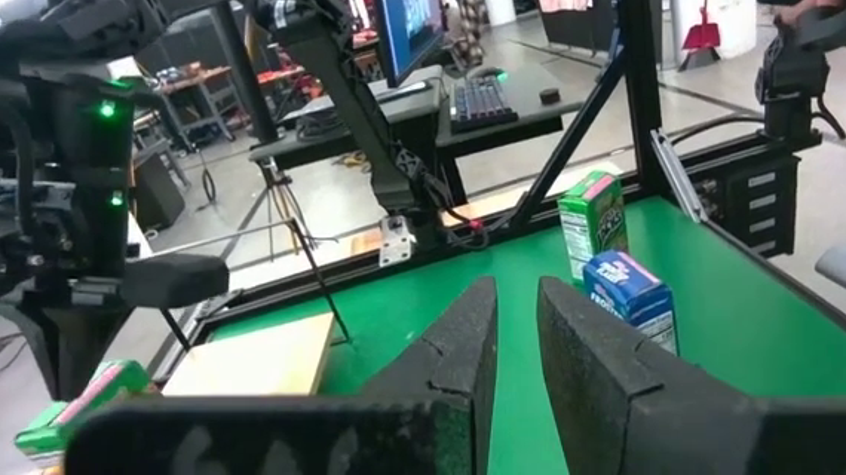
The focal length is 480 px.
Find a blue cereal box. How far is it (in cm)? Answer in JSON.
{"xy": [628, 291], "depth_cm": 37.1}
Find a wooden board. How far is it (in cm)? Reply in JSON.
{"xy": [266, 362], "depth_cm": 54.5}
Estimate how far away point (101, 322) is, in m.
0.315
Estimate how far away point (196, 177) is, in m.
4.664
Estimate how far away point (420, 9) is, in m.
1.185
